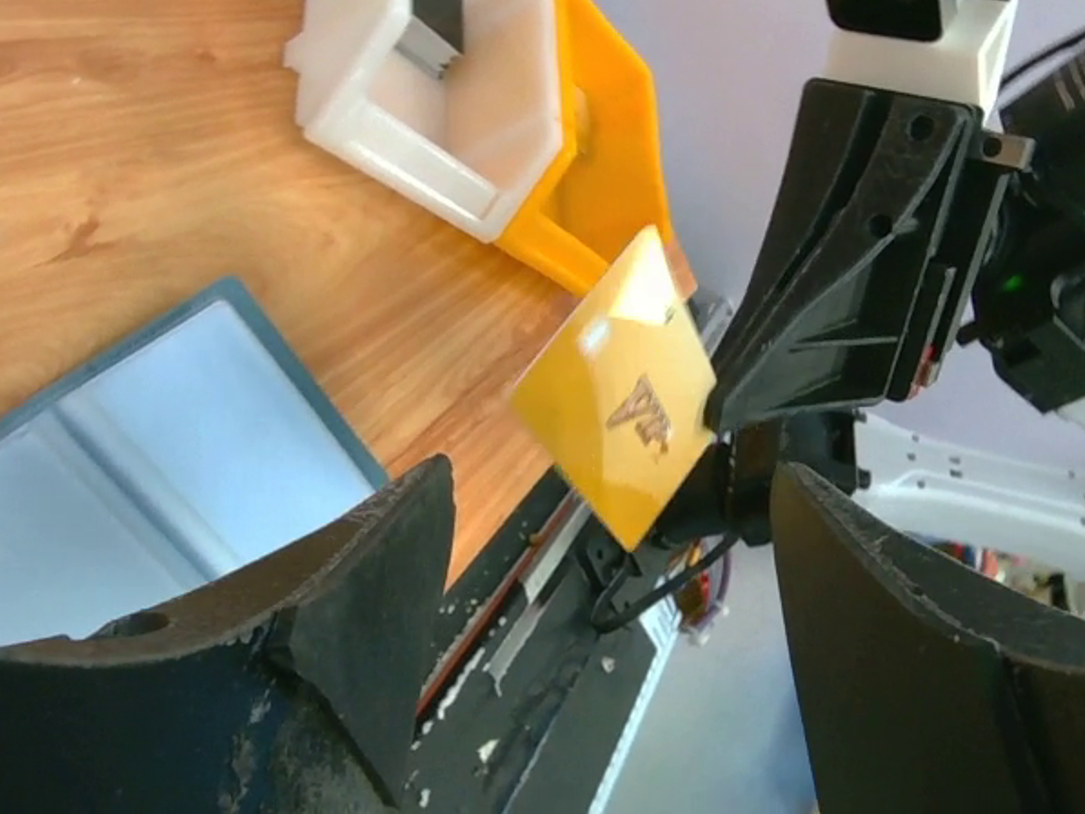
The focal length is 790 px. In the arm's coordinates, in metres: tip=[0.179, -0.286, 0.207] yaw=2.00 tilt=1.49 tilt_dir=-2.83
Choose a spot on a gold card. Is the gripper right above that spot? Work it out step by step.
Gold card: pixel (613, 387)
Where the gripper would land: (101, 620)
Error right in the image ≈ 0.023 m
Error up in the image ≈ 0.037 m
Image right, in the arm's axes = (cos(yaw), sin(yaw)) = (cos(2.00), sin(2.00)) = (-0.416, 0.909)
Image up, in the arm's axes = (-sin(yaw), cos(yaw)) = (-0.909, -0.416)
Move = error right × image right + error up × image up = 0.023 × (-0.416, 0.909) + 0.037 × (-0.909, -0.416) = (-0.043, 0.006) m
Goal = tip + move = (0.179, -0.286) + (-0.043, 0.006) = (0.136, -0.280) m
Length of the move = √((-0.043)² + 0.006²) = 0.043 m
Lined up (within 0.02 m)? 0.043 ≥ 0.02, so no
